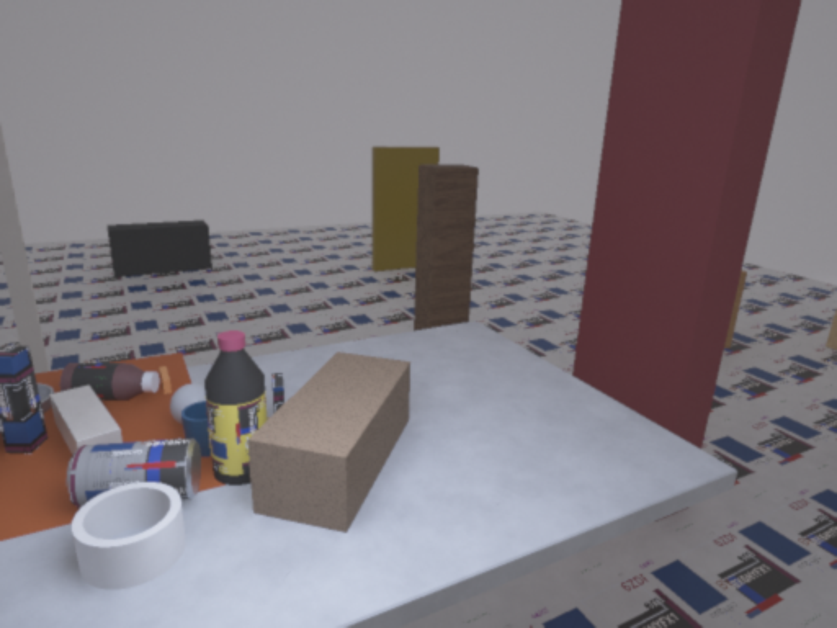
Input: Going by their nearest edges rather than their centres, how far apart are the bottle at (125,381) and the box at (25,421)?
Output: 8.6 centimeters
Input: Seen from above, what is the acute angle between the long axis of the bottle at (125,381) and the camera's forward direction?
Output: 87 deg
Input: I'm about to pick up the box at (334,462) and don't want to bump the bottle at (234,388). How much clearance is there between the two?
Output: 2.2 centimeters
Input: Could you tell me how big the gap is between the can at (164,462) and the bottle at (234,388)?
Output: 1.1 centimeters
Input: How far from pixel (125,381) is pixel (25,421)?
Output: 14.1 centimeters
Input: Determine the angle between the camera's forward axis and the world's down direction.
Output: 71 deg
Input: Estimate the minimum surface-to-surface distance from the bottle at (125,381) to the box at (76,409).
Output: 1.8 centimeters
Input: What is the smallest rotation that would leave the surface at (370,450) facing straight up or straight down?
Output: 90 deg
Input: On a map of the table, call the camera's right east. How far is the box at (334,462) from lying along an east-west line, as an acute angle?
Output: 75 deg
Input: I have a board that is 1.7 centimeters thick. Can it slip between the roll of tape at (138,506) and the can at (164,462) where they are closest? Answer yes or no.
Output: no
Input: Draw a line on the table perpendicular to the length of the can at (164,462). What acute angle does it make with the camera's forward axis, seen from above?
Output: 10 deg
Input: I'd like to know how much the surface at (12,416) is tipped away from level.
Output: 90 deg
